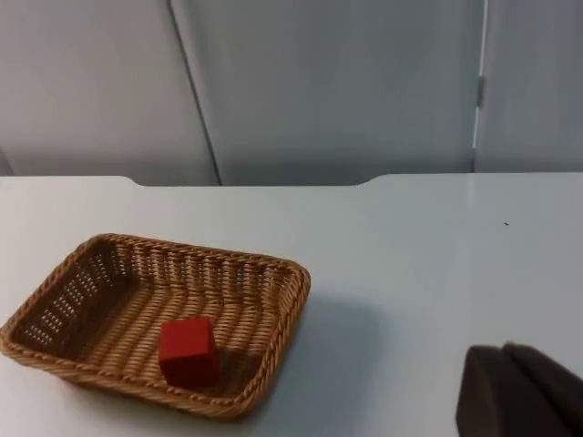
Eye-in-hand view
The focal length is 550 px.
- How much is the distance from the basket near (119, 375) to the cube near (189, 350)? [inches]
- 2.7in
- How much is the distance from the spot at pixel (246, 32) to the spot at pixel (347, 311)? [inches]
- 15.9in
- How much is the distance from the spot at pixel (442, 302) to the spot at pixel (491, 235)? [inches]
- 5.5in
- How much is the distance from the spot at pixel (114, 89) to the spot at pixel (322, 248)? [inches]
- 16.3in
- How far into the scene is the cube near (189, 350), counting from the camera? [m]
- 0.554m
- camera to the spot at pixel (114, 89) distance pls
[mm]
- 860mm
